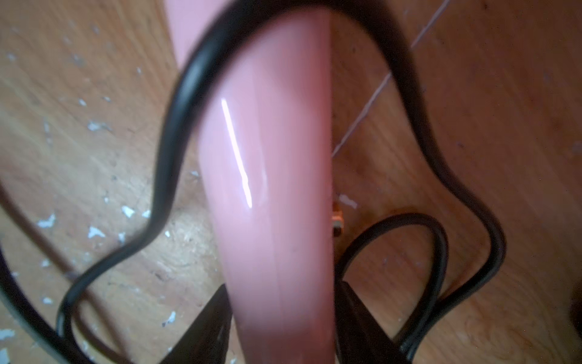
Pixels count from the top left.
Operator: From the camera's point of view, is the spot at pixel (63,100) more than 4 centimeters away? Reply YES or NO.
Robot: YES.
Operator: Along the camera's viewing axis, how much farther is the spot at pixel (432,323) than the spot at pixel (170,62)?
Robot: 3 centimeters.
Operator: Depth to the spot at pixel (141,227), please.
Robot: 9 centimeters.
Operator: I'd like the distance from the camera to the spot at pixel (512,147).
Robot: 9 centimeters.
Operator: Between the spot at pixel (97,164) and the spot at pixel (432,323), how far is it?
Robot: 17 centimeters.
Operator: What is the distance between the camera and the spot at pixel (97,164)?
Robot: 8 centimeters.
Operator: How far is the spot at pixel (85,108) from where the picture was taken?
Robot: 8 centimeters.
